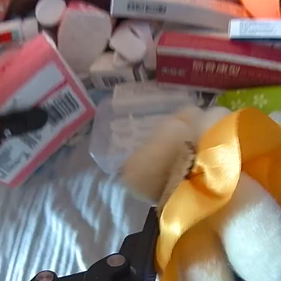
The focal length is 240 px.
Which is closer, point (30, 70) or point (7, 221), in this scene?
point (30, 70)

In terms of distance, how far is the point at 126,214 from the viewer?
162mm

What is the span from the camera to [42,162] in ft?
0.655

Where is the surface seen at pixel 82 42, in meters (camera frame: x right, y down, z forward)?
(-0.060, -0.096, 0.222)

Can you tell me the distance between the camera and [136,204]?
6.52 inches

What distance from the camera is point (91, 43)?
0.223 metres

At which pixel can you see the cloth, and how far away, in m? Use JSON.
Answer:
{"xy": [40, 236], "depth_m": 0.171}

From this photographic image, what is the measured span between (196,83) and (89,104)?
88mm

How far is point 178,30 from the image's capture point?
20.5 cm

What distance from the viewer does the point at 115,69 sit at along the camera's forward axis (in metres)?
0.214

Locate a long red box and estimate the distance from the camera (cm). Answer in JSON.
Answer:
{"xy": [235, 68], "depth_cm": 17.0}

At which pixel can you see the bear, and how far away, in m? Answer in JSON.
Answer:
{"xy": [224, 197], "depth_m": 0.067}

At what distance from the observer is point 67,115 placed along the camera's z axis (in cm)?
18.6

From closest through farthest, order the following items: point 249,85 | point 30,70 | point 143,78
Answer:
1. point 30,70
2. point 249,85
3. point 143,78

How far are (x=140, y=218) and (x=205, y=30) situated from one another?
0.172 m

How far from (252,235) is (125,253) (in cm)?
4.6

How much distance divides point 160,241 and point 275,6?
18.2cm

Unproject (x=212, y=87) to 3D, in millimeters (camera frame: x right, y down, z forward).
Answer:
(58, -44, 189)

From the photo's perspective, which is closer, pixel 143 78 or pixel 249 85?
pixel 249 85

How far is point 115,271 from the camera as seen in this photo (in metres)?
0.071
